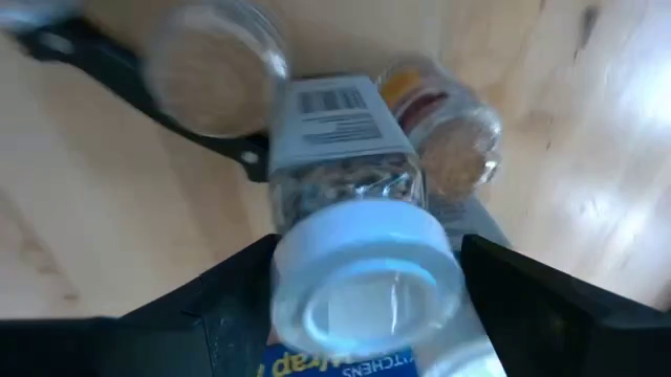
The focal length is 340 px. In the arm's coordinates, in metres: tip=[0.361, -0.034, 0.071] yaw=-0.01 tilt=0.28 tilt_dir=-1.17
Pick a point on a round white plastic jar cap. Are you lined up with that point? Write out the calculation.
Round white plastic jar cap: pixel (369, 278)
Where the gripper would land: (374, 246)
Error right in the picture ~ -0.007 m
Error up in the picture ~ 0.019 m (measured in the arm's xy plane; from this camera angle, the point appears below the landing spot)
Picture right, in the arm's axes = (cos(yaw), sin(yaw)) = (cos(-0.01), sin(-0.01)) = (1.000, -0.010)
Picture up, in the arm's axes = (-sin(yaw), cos(yaw)) = (0.010, 1.000)
Move = error right * picture right + error up * picture up = -0.007 * (1.000, -0.010) + 0.019 * (0.010, 1.000) = (-0.007, 0.019) m
New position = tip + move = (0.361, -0.034) + (-0.007, 0.019) = (0.354, -0.015) m
Length of the move = sqrt((-0.007)**2 + 0.019**2) = 0.02025 m
Lined up (within 0.02 m)? 0.02025 >= 0.02, so no
